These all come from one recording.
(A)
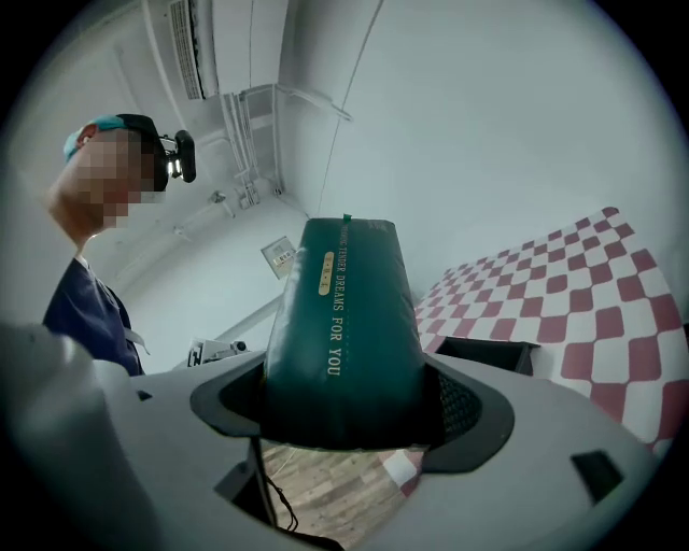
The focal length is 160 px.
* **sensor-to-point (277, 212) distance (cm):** 251.2
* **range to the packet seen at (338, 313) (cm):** 9.4
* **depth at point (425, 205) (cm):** 91.0
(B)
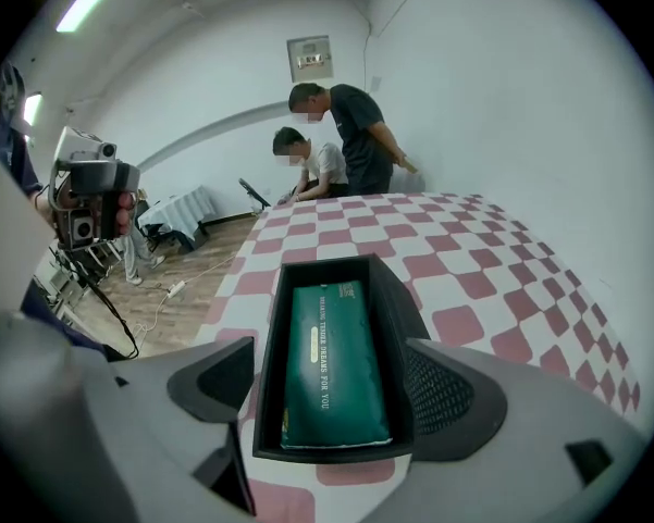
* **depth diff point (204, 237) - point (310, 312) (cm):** 192.9
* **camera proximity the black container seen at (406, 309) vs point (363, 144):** black container seen at (406, 309)
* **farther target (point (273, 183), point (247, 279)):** point (273, 183)
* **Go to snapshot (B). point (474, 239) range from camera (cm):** 35.5
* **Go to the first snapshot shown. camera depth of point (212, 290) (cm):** 200.8
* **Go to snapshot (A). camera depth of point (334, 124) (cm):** 102.6
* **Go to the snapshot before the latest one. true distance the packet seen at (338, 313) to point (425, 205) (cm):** 106.7
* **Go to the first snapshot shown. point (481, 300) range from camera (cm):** 50.1
